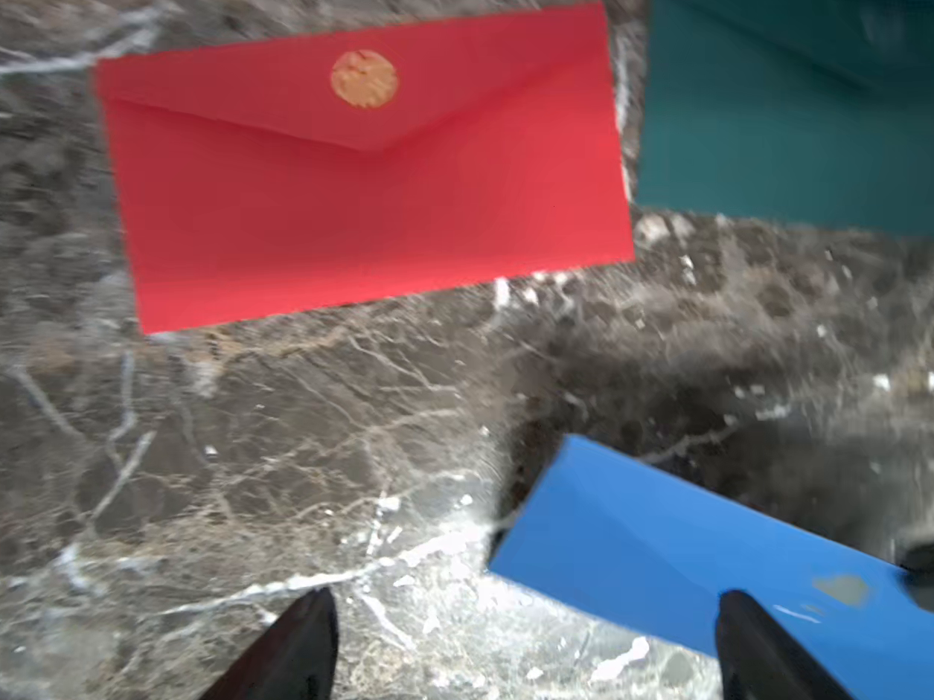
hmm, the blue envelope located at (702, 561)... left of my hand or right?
right

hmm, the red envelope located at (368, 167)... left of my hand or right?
left

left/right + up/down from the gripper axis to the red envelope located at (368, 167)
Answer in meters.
left 0.06 and up 0.05

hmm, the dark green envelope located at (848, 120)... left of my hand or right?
right

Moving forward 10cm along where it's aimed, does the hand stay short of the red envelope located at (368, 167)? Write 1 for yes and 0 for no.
1

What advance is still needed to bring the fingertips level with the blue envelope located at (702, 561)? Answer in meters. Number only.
0.07

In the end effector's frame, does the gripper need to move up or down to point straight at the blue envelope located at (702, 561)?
down

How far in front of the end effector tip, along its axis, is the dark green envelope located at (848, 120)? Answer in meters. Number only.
0.20

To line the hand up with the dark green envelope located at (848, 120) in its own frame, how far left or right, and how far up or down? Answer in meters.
right 0.16 and up 0.06

